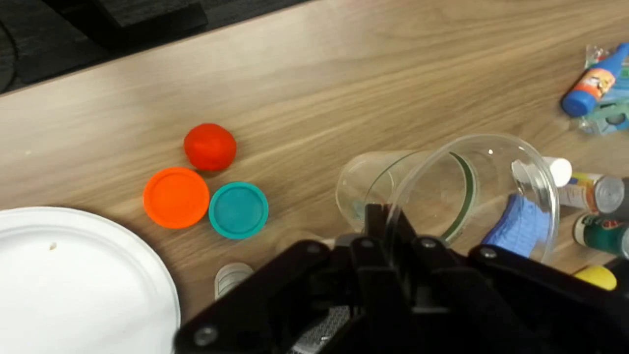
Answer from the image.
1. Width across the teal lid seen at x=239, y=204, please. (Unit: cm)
Around 5.0 cm
